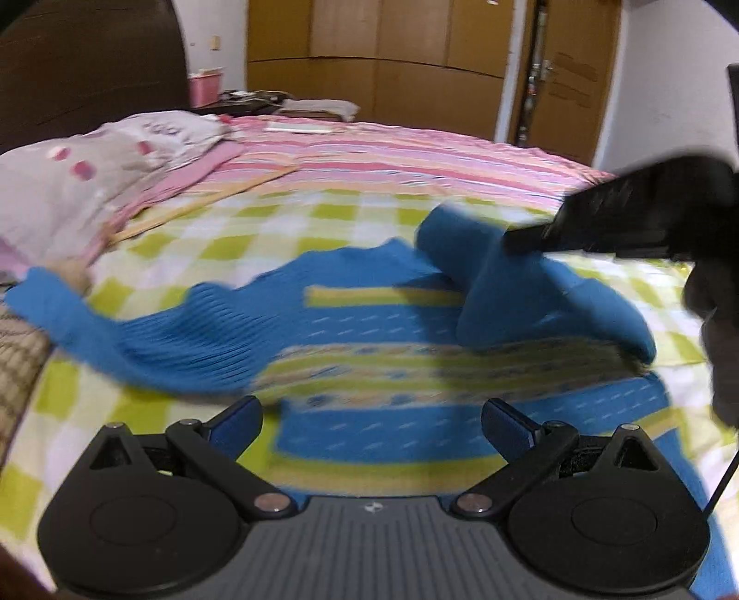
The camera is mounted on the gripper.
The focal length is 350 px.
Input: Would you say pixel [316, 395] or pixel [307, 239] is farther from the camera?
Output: pixel [307, 239]
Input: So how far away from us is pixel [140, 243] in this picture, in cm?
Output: about 36.0 cm
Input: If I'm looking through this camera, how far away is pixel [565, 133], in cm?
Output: about 221.2 cm
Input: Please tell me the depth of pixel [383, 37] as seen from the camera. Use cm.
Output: about 156.3 cm
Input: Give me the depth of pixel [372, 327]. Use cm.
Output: about 27.2 cm
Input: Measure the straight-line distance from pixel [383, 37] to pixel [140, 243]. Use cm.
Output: about 204.6 cm
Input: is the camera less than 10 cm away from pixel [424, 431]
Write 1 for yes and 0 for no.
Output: 0
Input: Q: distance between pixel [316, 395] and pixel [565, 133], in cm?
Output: about 302.6 cm
